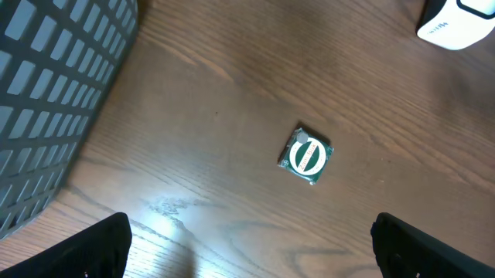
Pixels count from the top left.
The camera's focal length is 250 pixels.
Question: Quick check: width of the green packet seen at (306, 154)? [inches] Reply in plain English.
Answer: To fit around the green packet seen at (306, 154), the fingers should spread 2.6 inches.

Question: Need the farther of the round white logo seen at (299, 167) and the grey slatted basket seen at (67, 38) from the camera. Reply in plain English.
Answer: Of the round white logo seen at (299, 167) and the grey slatted basket seen at (67, 38), the one farther from the camera is the round white logo.

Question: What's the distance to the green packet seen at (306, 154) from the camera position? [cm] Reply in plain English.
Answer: The z-distance from the camera to the green packet seen at (306, 154) is 37.7 centimetres.

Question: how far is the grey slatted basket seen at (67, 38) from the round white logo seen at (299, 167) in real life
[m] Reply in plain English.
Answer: Taking depth into account, the round white logo seen at (299, 167) and the grey slatted basket seen at (67, 38) are 0.310 metres apart.

